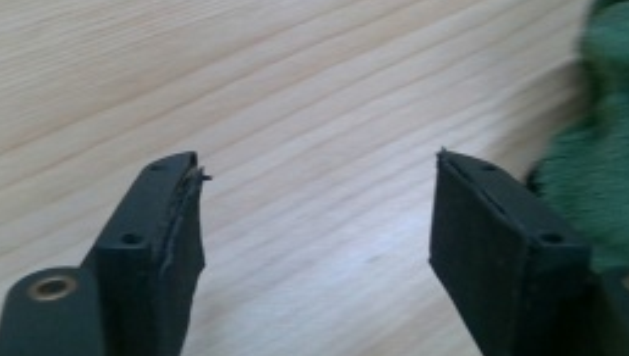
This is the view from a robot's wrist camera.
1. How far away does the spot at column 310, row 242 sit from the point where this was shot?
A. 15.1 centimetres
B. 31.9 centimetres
A. 15.1 centimetres
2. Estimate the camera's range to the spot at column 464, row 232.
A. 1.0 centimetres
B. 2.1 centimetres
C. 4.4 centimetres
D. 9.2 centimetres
D. 9.2 centimetres
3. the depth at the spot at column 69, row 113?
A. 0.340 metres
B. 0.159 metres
B. 0.159 metres
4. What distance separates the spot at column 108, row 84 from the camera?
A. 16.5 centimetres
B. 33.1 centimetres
A. 16.5 centimetres
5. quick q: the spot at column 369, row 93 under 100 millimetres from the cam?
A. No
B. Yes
A. No
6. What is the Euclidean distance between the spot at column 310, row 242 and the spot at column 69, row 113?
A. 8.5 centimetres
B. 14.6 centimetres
A. 8.5 centimetres
